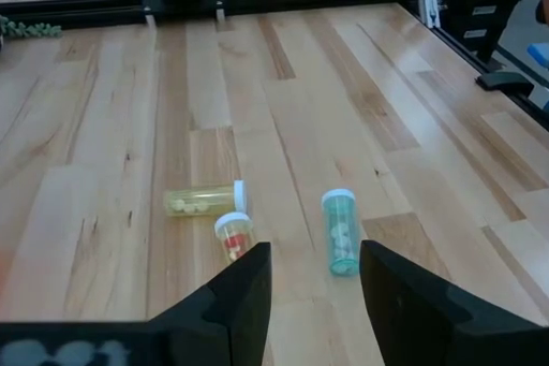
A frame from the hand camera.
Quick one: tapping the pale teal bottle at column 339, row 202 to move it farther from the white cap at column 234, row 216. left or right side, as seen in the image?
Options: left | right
left
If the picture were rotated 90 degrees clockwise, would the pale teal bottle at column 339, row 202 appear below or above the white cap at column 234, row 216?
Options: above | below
below
